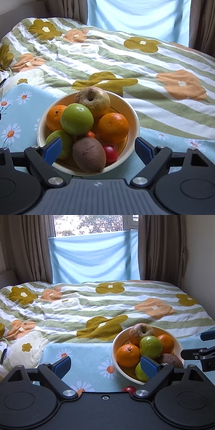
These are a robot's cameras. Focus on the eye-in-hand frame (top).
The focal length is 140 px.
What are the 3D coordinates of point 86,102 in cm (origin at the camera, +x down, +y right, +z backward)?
(-0.9, -4.1, -27.0)

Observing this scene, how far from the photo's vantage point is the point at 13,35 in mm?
921

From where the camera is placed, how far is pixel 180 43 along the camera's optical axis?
1.238m

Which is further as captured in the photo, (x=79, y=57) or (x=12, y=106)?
(x=79, y=57)

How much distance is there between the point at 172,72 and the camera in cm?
74.6

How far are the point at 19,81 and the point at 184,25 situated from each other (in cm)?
147.4

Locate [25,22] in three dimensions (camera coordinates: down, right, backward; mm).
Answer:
(-790, -738, -987)

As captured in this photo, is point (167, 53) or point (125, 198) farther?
point (167, 53)

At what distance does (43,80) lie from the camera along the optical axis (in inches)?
28.44

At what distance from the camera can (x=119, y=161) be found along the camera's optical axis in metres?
0.218

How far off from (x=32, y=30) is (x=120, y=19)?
0.894 metres

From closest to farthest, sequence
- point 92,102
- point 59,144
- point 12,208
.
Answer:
point 12,208, point 59,144, point 92,102

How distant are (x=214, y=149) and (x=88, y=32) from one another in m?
1.204

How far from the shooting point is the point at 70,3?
48.25 inches

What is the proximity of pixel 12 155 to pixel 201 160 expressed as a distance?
12.5 centimetres

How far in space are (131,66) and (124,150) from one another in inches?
24.91

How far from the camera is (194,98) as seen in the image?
604 mm

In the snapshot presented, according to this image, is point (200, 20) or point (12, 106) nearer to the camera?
point (12, 106)

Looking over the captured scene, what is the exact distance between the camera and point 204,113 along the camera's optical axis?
536mm

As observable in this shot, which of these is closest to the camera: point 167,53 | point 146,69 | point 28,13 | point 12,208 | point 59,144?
point 12,208

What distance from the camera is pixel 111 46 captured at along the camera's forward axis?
37.70 inches

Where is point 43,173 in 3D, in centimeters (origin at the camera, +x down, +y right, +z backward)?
(3.3, -3.1, -6.1)

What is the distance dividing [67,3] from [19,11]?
0.527 metres
